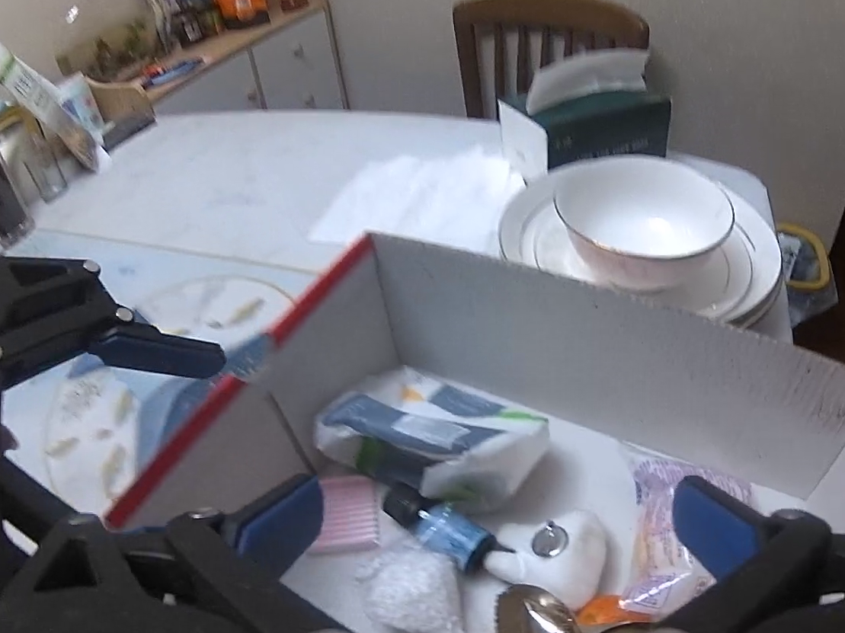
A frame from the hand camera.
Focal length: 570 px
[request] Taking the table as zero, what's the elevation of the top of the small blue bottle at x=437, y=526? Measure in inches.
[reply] It reaches 1.1 in.
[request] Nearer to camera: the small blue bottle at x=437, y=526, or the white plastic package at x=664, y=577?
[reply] It's the white plastic package.
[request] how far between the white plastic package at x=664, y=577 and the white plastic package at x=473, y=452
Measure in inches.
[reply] 4.0 in
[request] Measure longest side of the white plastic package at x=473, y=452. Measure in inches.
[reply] 4.3 in or so.
